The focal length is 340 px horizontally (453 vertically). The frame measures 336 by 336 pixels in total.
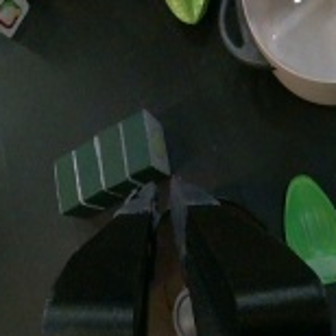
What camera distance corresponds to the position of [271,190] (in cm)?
23.4

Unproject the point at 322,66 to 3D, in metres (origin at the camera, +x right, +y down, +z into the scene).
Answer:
(0.101, -0.050, 0.231)

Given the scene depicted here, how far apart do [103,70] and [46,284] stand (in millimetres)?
153

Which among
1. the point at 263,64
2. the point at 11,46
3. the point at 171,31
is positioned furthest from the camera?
the point at 11,46

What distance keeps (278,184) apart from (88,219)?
15.5cm

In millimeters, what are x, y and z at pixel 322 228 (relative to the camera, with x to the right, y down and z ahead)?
(94, 28, 217)

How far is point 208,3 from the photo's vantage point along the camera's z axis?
0.277m

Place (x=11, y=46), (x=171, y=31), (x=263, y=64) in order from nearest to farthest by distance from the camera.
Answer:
(x=263, y=64) < (x=171, y=31) < (x=11, y=46)

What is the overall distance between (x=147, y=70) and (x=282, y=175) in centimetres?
12.9

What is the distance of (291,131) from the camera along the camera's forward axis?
0.235 m

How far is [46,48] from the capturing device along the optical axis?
0.349 meters

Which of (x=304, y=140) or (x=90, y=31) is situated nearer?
(x=304, y=140)

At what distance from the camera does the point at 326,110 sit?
0.229 m

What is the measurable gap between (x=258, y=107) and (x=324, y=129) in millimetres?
44

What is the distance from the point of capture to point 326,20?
0.775 ft

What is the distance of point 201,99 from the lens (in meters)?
0.266

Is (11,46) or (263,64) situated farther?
(11,46)

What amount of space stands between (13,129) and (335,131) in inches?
11.64

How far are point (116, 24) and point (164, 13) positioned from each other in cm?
4.9

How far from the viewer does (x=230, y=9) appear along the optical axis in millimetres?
243

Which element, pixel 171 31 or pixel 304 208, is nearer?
pixel 304 208

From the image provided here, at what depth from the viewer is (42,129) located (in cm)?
33.1

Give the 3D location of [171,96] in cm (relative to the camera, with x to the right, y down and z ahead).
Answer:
(0.2, -4.3, 27.7)
